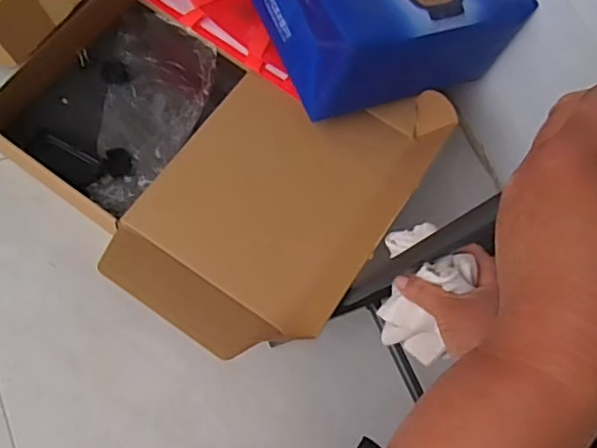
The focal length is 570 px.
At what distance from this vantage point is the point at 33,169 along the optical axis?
2.381 feet

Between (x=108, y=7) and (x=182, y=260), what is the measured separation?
454mm

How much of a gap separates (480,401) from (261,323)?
0.498m

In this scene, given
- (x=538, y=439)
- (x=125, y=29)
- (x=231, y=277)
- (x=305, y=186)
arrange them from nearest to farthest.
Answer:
(x=538, y=439)
(x=231, y=277)
(x=305, y=186)
(x=125, y=29)

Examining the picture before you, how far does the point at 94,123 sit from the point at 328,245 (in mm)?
390

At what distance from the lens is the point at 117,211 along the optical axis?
78.5 cm

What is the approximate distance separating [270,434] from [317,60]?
48.3 centimetres

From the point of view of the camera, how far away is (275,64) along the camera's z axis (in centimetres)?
80.2

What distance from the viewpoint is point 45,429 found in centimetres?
68.9

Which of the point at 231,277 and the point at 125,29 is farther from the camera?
the point at 125,29

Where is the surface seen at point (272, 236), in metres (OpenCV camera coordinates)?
(-0.036, 0.016, 0.749)

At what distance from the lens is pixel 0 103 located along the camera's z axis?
764mm

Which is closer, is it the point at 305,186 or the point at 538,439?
the point at 538,439

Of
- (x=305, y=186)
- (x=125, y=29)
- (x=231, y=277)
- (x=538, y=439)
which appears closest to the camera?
(x=538, y=439)

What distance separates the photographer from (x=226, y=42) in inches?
31.91

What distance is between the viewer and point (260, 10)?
79.9 cm

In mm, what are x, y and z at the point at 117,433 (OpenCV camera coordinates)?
(-229, 264, 701)

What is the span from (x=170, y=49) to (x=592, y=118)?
753mm

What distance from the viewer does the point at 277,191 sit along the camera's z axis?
78.0 centimetres

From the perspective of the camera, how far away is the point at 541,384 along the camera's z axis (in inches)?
7.77

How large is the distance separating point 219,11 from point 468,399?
2.394ft

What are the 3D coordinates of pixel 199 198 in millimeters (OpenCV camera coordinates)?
(-135, -35, 759)
